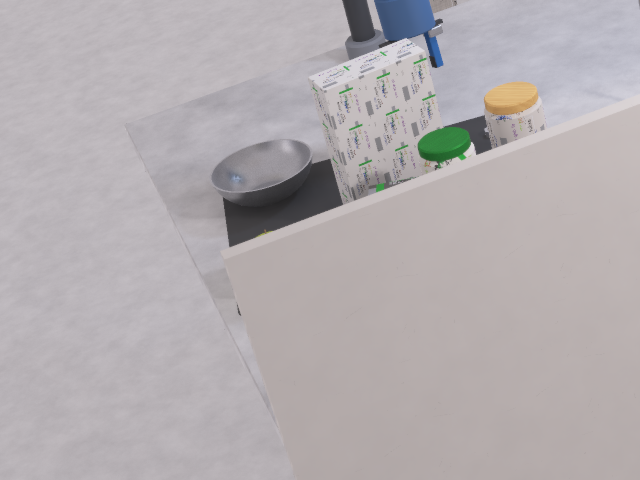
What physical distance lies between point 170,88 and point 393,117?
2978mm

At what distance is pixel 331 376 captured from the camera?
1.656m

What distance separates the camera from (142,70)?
5263mm

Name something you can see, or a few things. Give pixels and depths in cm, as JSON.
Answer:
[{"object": "bowl", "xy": [262, 172], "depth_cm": 240.2}]

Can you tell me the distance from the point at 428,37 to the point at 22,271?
2.146 meters

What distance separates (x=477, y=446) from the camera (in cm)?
175.0

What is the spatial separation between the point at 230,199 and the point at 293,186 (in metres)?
0.095

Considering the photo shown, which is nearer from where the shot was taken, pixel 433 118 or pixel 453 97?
pixel 433 118

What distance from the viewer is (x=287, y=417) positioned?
5.451ft

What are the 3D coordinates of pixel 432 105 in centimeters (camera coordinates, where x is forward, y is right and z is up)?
(217.7, 15.6, 18.6)

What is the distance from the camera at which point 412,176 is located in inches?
86.97

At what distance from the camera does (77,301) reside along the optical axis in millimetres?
3998

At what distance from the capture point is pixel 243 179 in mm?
2393

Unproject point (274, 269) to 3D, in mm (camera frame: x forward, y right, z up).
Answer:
(1584, -46, -30)

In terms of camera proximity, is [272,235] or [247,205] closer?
[272,235]

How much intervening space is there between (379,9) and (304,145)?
0.233 metres

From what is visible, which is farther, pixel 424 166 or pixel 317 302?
pixel 424 166

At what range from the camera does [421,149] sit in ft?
6.725
